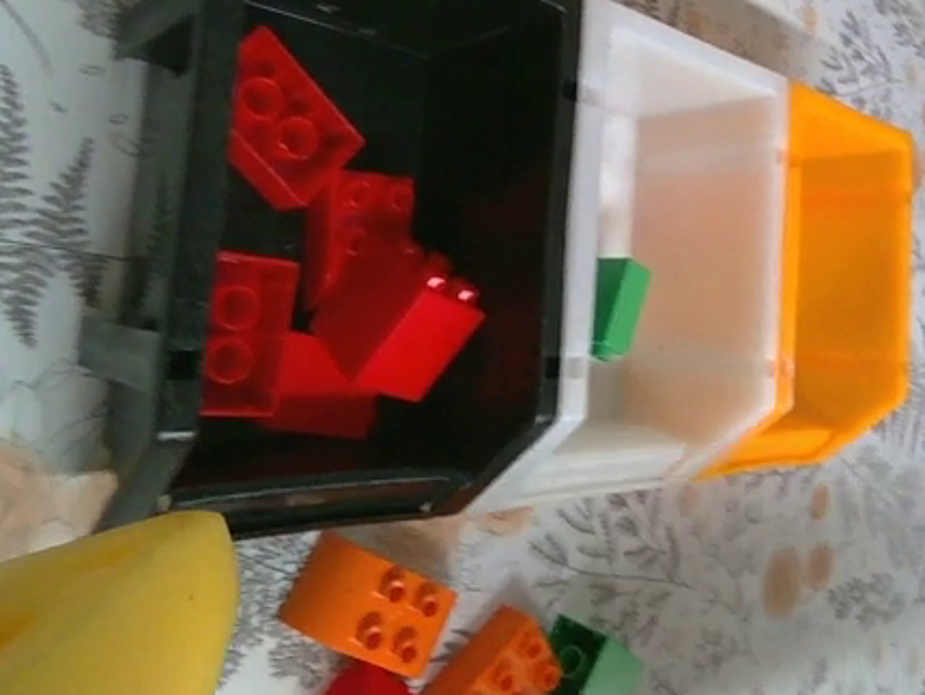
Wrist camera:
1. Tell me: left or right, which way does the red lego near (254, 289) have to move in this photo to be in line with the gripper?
Right
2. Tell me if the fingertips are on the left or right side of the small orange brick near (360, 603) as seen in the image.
Right
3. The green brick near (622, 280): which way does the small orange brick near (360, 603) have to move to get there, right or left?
Right
